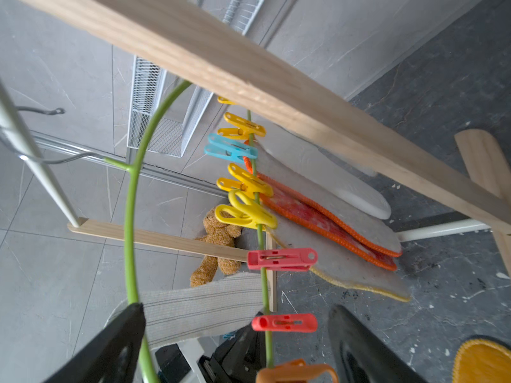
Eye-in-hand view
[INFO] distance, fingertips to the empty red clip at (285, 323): 0.086 m
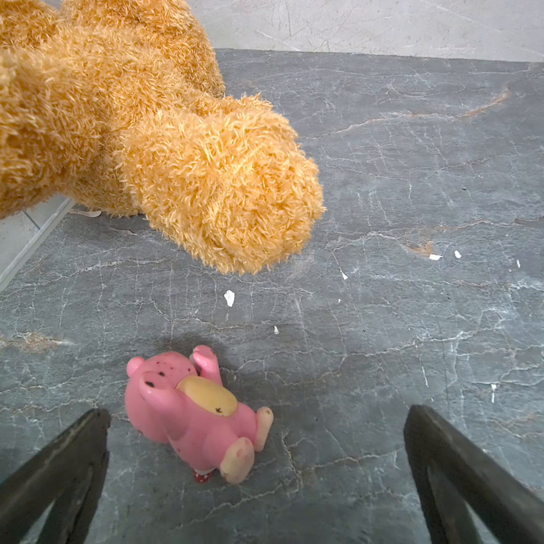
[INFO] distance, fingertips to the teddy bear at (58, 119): 0.140 m
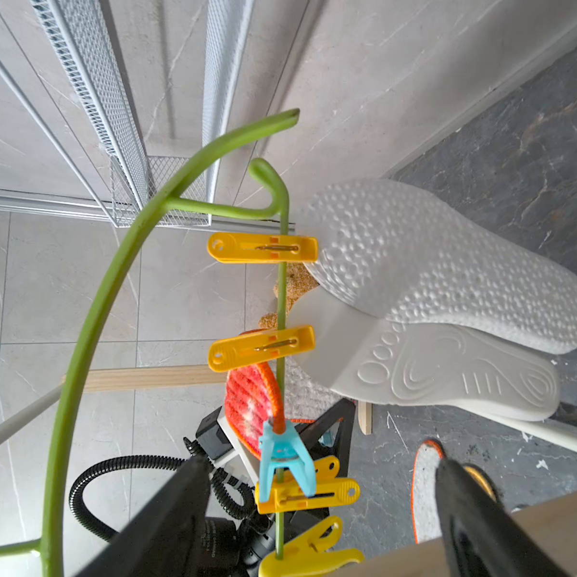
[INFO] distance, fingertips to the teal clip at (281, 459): 0.082 m
